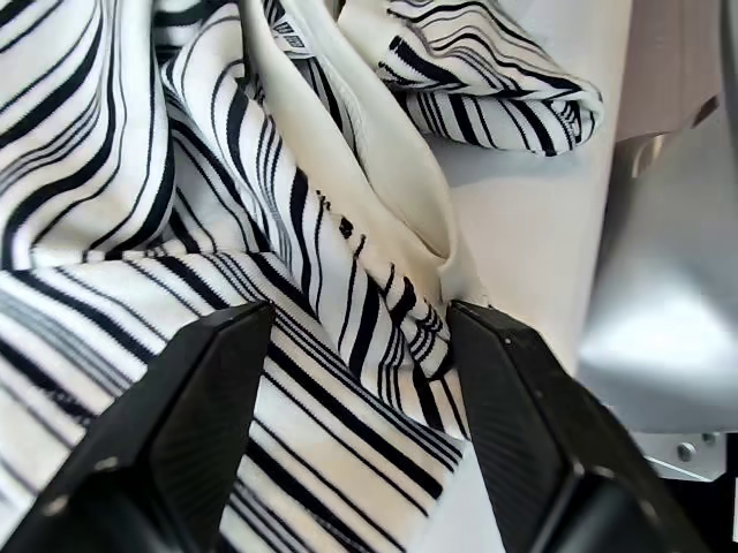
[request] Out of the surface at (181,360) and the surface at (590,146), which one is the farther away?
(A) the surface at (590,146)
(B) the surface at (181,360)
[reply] A
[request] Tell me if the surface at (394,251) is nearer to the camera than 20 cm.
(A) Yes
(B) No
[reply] A
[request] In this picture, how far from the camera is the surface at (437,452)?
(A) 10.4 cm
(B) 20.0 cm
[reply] A
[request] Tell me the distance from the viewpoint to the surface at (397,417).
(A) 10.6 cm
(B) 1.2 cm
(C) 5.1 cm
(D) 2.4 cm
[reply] A
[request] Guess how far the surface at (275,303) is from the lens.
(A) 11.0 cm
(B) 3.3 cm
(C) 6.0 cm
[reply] A
